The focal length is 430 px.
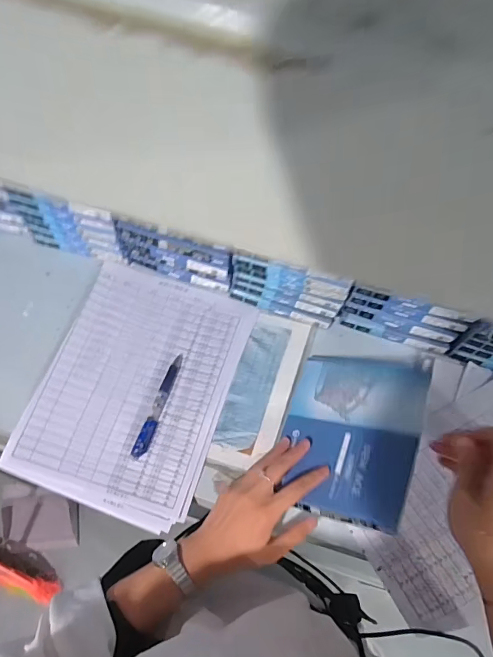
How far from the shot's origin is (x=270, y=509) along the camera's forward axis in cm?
39.8

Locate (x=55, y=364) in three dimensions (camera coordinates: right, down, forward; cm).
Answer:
(-24.1, 5.6, 51.6)

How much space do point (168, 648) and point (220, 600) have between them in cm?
15.7

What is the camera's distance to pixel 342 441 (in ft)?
1.486

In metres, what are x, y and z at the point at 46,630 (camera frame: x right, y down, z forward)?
(-0.188, 0.285, 0.326)

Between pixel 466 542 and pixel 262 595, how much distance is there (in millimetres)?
214

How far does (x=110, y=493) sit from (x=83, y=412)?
10.3 centimetres

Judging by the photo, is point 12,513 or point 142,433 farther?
point 12,513

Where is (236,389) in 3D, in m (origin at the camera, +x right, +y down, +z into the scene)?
(-0.016, 0.087, 0.518)

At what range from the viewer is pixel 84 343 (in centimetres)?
53.5

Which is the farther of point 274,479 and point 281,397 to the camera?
point 281,397

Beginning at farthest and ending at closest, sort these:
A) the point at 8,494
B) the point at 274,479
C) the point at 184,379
1. the point at 8,494
2. the point at 184,379
3. the point at 274,479

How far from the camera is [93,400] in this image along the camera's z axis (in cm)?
49.4

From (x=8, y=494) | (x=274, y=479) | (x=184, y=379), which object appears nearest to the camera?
(x=274, y=479)

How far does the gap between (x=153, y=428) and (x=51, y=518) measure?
42.59 inches

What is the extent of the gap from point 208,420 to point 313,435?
12.5 centimetres

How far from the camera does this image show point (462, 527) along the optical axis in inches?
13.98

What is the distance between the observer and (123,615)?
1.119 ft

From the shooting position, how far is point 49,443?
465mm

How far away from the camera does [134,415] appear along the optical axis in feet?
1.608

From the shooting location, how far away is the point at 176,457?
467 millimetres

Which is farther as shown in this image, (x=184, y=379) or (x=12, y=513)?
(x=12, y=513)

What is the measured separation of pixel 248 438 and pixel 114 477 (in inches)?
6.41
